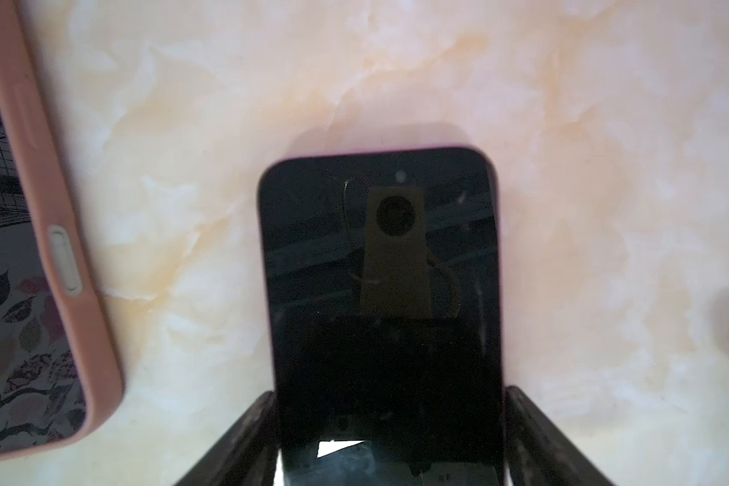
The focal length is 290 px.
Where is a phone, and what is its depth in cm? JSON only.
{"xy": [381, 237], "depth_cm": 8.4}
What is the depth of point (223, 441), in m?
0.071
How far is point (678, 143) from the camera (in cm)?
9.2
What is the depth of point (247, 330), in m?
0.096
